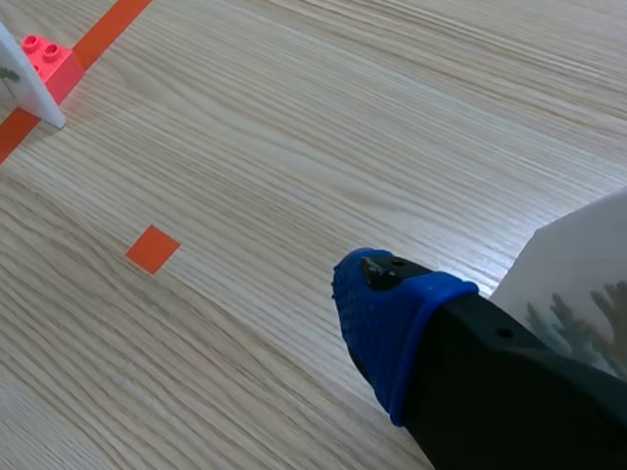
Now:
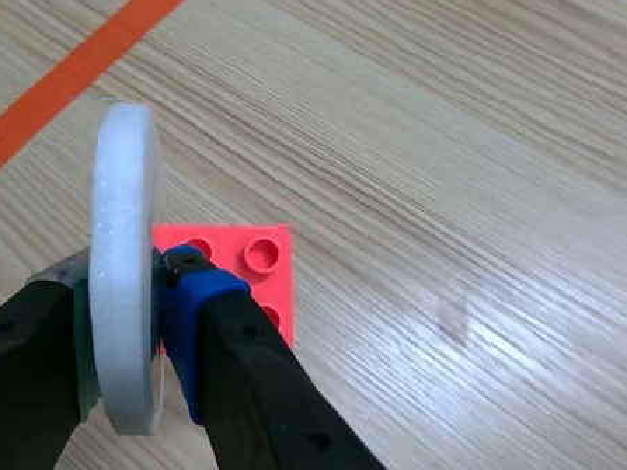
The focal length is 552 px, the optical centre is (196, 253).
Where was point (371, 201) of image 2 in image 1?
[387, 10]
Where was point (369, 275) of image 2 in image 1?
[390, 52]
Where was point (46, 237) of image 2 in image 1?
[167, 62]
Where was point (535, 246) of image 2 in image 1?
[504, 20]
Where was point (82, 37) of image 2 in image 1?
out of view
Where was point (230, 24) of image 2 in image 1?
out of view
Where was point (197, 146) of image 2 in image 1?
out of view
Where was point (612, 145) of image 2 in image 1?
out of view
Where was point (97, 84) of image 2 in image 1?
out of view
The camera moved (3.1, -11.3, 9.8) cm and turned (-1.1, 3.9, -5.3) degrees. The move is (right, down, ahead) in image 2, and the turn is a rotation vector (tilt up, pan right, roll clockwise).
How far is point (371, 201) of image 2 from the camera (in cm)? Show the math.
Match in image 1: (387, 10)
Lens distortion: small
Without the rotation = (387, 10) rotated by (1.1, -3.9, 5.3) degrees = (369, 20)
Shift in y = 20 − 201 = -181 px
Pixels from centre = 20 − 253 = -233 px
Depth = (focal length × move down − pixels from centre × move ahead) ÷ shift = (552 × (-11.3) − (-233) × 9.8) ÷ (-181) = (-6237.6 − (-2283.4)) ÷ (-181) = -3954.2 ÷ (-181) = 21.8 cm
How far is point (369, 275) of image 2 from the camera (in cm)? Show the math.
Match in image 1: (390, 52)
Lens distortion: small
Without the rotation = (390, 52) rotated by (1.1, -3.9, 5.3) degrees = (368, 61)
Shift in y = 61 − 275 = -214 px
Pixels from centre = 61 − 253 = -192 px
Depth = (focal length × move down − pixels from centre × move ahead) ÷ shift = (552 × (-11.3) − (-192) × 9.8) ÷ (-214) = (-6237.6 − (-1881.6)) ÷ (-214) = -4356 ÷ (-214) = 20.4 cm
